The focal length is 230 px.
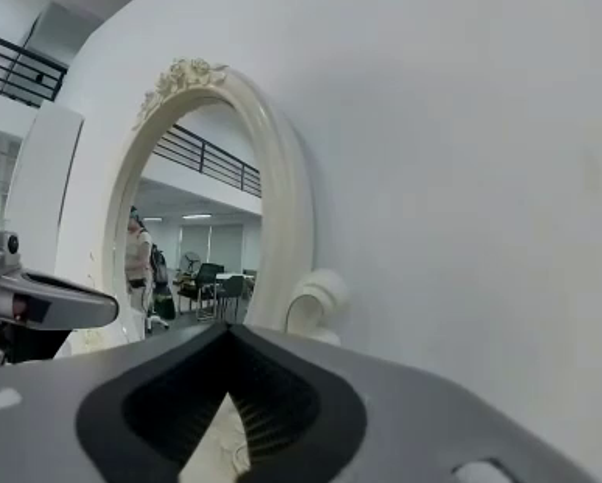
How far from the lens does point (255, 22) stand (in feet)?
0.70

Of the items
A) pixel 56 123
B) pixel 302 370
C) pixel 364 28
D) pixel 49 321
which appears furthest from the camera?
pixel 56 123

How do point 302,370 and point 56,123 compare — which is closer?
point 302,370

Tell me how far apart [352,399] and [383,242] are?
14.1 centimetres

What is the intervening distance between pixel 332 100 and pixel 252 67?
4.00 inches

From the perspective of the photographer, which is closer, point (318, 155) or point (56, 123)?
point (318, 155)

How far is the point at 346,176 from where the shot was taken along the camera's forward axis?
0.20 metres

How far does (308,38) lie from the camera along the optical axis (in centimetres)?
20.1

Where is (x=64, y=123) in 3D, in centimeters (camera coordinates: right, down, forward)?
(-69.8, -35.7, 42.2)

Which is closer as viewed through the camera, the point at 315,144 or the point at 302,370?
the point at 302,370

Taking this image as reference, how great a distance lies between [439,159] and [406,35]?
12.4 cm

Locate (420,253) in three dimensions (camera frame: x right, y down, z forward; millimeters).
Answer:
(90, 10, 180)

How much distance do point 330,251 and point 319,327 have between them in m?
0.06

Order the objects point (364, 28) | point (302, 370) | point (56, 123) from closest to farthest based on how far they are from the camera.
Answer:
1. point (302, 370)
2. point (364, 28)
3. point (56, 123)

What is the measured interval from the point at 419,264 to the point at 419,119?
0.11 m

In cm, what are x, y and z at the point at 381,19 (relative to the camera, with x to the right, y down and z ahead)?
(9.6, -21.0, 18.1)

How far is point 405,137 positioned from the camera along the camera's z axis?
18.3 cm

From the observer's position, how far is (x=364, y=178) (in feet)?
0.63

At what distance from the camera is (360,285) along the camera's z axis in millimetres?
192

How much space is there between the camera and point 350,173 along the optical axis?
194 mm

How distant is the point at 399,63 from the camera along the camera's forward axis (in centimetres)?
18.1

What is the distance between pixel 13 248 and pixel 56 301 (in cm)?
9.3

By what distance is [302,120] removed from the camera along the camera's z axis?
0.20m
